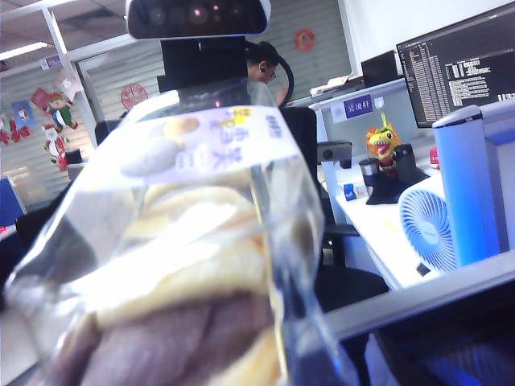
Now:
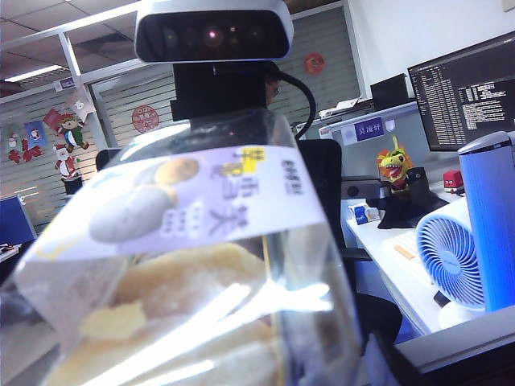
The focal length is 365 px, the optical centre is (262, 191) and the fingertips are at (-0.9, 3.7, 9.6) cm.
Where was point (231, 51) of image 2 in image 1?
[214, 28]
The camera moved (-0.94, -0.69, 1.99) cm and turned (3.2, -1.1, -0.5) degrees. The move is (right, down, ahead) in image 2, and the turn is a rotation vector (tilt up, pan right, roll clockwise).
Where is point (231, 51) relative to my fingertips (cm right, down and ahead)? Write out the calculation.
Match in image 1: (214, 28)
Lens distortion: small
Without the rotation = (214, 28) rotated by (-3.2, 1.1, 0.5) degrees = (223, 52)
Disparity in x = 223 - 231 = -8 px, too small to triangulate
Depth by eye ≈ 17.7 cm
Right of the camera = (x - centre x) * depth / focal length = (231 - 262) * 17.7 / 365 = -1.5 cm
Down from the camera = (y - centre y) * depth / focal length = (51 - 191) * 17.7 / 365 = -6.8 cm
Offset = (right, down, depth) - fingertips = (-1.5, -6.8, 17.7) - (-0.9, 3.7, 9.6) = (-0.6, -10.5, 8.1) cm
Between the fingers? no
